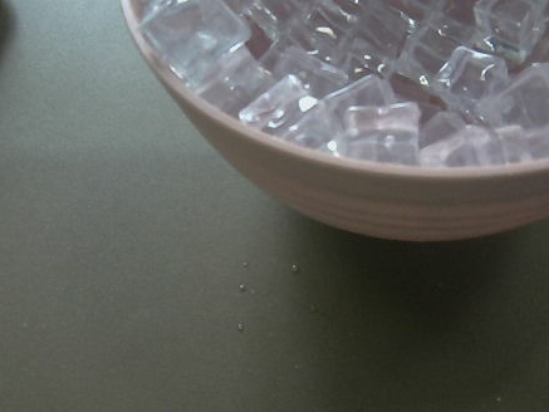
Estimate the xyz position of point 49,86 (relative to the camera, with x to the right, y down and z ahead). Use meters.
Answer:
(-0.115, -0.062, 0.308)

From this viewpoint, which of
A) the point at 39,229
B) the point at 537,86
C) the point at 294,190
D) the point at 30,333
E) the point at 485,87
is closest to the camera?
the point at 294,190

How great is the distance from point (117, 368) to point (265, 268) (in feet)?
0.223

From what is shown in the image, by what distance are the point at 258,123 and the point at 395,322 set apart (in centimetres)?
9.8

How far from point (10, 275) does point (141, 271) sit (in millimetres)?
56

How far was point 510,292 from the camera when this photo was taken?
0.218m

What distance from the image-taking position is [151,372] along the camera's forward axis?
219 millimetres

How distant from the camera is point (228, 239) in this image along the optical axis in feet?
0.806

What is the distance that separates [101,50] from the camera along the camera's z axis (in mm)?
318

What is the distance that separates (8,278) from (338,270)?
138 millimetres

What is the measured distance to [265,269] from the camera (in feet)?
0.774

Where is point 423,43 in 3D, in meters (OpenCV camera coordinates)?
(0.059, -0.065, 0.232)

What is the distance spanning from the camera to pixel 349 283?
0.228 metres

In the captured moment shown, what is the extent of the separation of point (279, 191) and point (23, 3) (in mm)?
256

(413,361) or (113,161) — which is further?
(113,161)

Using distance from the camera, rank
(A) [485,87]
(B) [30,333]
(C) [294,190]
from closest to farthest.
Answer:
(C) [294,190]
(A) [485,87]
(B) [30,333]

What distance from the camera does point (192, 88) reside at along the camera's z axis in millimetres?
171

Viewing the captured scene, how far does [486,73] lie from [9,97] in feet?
0.763

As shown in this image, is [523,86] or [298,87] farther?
[523,86]

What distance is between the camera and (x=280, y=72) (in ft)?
0.688

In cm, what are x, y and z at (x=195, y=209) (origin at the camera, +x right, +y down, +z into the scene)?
(-3.4, 0.1, 25.6)

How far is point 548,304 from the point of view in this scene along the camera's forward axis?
21.4 centimetres
